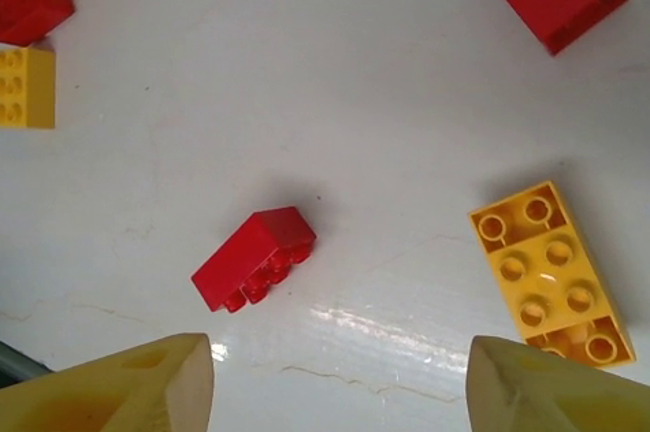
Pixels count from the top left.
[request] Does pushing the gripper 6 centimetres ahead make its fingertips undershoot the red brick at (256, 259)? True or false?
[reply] true
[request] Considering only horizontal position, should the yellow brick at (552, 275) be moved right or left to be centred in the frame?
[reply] left
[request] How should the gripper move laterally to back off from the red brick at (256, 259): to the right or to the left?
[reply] right
